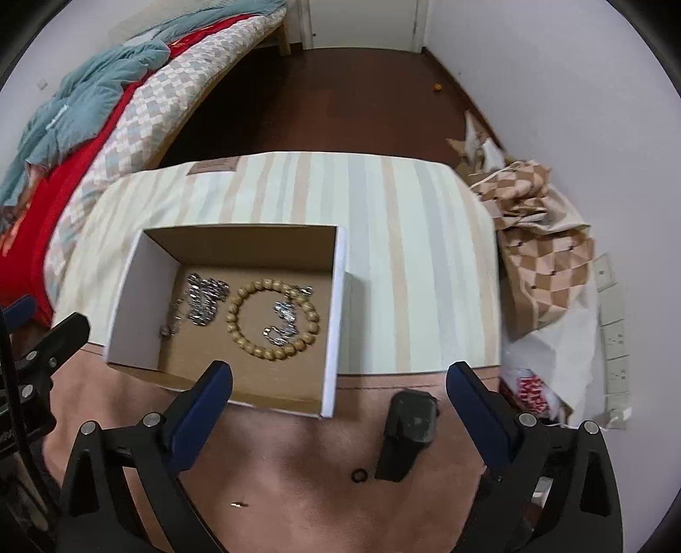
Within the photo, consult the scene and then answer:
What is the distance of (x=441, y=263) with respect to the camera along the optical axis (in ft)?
0.77

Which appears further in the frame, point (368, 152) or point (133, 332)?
point (368, 152)

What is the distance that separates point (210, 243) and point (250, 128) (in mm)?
1094

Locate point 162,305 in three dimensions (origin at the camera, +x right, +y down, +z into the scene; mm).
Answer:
(-173, 16, 216)

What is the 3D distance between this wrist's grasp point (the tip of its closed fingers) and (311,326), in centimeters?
8.8

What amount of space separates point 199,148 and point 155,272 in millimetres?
1085

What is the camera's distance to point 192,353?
0.21 metres

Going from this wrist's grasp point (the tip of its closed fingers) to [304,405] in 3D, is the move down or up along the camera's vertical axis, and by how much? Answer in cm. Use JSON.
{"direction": "down", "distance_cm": 4.6}

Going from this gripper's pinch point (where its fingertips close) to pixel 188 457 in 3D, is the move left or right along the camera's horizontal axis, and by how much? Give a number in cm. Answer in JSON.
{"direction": "left", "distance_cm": 5.0}

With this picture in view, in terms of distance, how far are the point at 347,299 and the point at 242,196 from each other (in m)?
0.17

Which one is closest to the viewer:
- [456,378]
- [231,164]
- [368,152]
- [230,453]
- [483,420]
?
[483,420]

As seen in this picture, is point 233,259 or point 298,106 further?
point 298,106

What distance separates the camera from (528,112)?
0.60 metres

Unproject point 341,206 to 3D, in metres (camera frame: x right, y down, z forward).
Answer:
(0.002, -0.085, 0.262)

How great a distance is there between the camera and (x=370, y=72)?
1203 millimetres

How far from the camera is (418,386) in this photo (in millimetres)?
200

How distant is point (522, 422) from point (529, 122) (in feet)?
3.48

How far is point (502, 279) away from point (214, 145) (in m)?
1.21

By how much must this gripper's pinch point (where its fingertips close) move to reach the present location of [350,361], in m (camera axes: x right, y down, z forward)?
(0.008, 0.023, 0.080)

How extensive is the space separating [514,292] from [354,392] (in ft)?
1.42

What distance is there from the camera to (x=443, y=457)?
0.18 metres

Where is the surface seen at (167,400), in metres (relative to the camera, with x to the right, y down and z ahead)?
(-0.164, 0.107, 0.195)

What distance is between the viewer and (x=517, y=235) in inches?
21.77

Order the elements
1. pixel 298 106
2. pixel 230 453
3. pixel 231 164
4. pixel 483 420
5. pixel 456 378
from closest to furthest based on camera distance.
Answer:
pixel 483 420 < pixel 456 378 < pixel 230 453 < pixel 231 164 < pixel 298 106

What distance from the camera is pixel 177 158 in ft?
3.07

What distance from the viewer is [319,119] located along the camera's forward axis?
1.00m
